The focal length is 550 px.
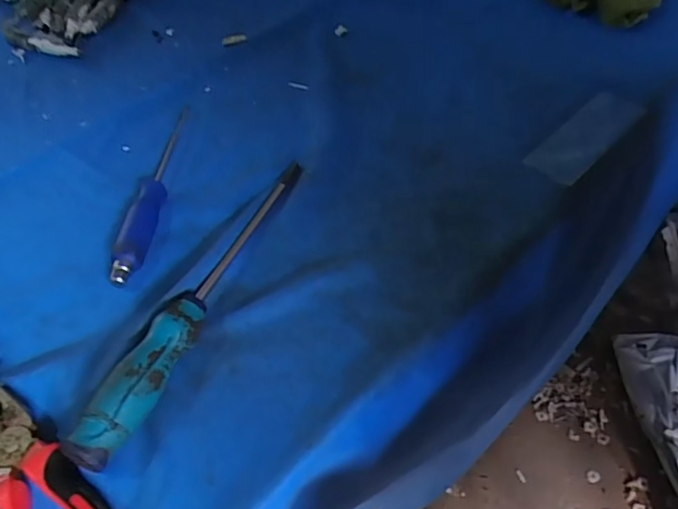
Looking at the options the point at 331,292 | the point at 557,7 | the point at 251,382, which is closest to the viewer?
the point at 251,382

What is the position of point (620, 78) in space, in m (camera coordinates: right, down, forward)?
(0.235, -0.146, 0.459)

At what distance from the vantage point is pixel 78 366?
33.3cm

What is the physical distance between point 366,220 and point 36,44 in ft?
1.448

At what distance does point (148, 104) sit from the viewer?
1.677 feet

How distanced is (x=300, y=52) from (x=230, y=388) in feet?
1.109

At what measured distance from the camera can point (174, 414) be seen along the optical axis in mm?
309

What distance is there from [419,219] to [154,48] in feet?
1.228

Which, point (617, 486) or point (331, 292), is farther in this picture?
point (617, 486)

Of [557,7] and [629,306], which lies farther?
[629,306]

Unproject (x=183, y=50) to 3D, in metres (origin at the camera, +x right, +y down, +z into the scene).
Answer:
(-0.160, -0.210, 0.567)

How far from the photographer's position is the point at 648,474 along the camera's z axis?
0.842 metres

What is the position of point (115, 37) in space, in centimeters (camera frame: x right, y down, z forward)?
(-24.5, -23.8, 60.5)

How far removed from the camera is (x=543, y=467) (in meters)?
0.870

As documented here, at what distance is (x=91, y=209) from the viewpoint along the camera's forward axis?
43.5 cm

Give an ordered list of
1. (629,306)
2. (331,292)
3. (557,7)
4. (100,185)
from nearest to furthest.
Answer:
(331,292) → (100,185) → (557,7) → (629,306)

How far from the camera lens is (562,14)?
0.513m

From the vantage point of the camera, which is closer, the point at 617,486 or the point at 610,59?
the point at 610,59

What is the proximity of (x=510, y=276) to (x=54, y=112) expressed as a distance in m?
0.433

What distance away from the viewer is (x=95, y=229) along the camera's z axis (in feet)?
1.382

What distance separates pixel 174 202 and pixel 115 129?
0.123m

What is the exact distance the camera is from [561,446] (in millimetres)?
889

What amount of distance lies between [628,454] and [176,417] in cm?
80.8
